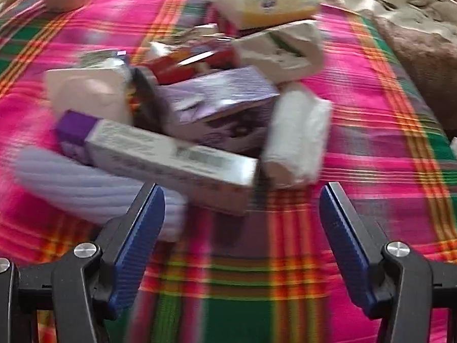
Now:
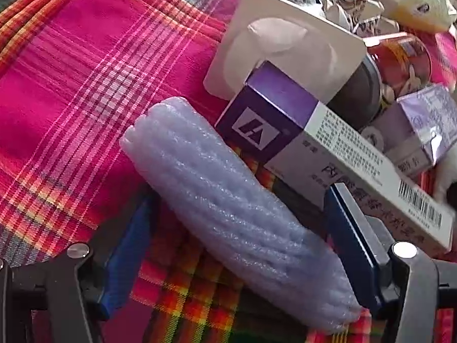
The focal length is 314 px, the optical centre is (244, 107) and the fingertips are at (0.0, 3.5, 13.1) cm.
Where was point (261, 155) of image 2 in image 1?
[87, 164]
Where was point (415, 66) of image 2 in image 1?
[209, 60]
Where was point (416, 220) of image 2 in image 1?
[194, 171]
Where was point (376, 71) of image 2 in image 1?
[153, 80]
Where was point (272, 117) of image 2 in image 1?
[73, 138]
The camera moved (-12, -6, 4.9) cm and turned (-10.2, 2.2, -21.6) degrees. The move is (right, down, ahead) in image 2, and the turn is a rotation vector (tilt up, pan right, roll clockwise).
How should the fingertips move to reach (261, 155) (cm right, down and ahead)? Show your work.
In image 1: (87, 164)
Lens distortion: too large to triangulate
Estimated depth ≈ 13.8 cm
Right of the camera = (x − centre x) × depth ÷ focal length = (261 − 244) × 13.8 ÷ 314 = 0.7 cm
Down from the camera = (y − centre y) × depth ÷ focal length = (155 − 107) × 13.8 ÷ 314 = 2.1 cm
From the fingertips = (right, down, depth) − fingertips = (0.7, 2.1, 13.8) − (0.0, 3.5, 13.1) = (0.7, -1.4, 0.7) cm
Between the fingers? maybe
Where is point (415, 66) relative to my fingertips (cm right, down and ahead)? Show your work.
In image 1: (209, 60)
Lens distortion: too large to triangulate
Estimated depth ≈ 17.2 cm
Right of the camera ≈ 10.6 cm
Down from the camera ≈ -2.6 cm
From the fingertips = (right, down, depth) − fingertips = (10.6, -2.6, 17.2) − (0.0, 3.5, 13.1) = (10.6, -6.1, 4.1) cm
Between the fingers? no
